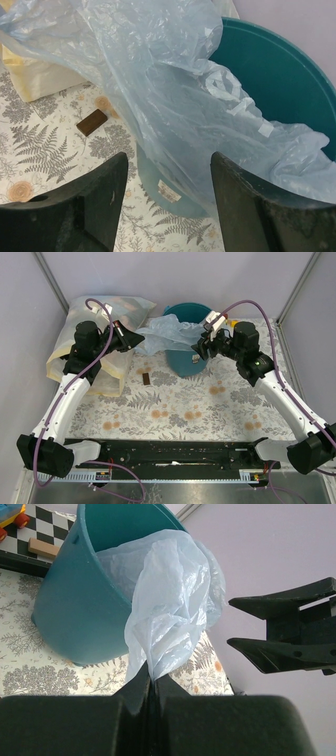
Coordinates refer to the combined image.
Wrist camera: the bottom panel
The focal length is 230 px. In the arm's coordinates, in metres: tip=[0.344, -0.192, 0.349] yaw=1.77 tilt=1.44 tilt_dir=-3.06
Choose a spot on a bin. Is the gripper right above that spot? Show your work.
Bin: pixel (75, 603)
Going straight down, the gripper lands at: (153, 660)
Error right in the picture: about -0.012 m
Error up in the picture: about 0.123 m
Picture right, in the arm's axes = (cos(yaw), sin(yaw)) = (cos(1.77), sin(1.77)) = (-0.198, 0.980)
Picture up, in the arm's axes = (-sin(yaw), cos(yaw)) = (-0.980, -0.198)
Move = error right * picture right + error up * picture up = -0.012 * (-0.198, 0.980) + 0.123 * (-0.980, -0.198) = (-0.118, -0.036) m
New position = tip + move = (0.344, -0.192) + (-0.118, -0.036) = (0.226, -0.228) m
Length of the move = sqrt((-0.118)^2 + (-0.036)^2) = 0.123 m
Lined up (within 0.02 m)? 0.123 >= 0.02, so no
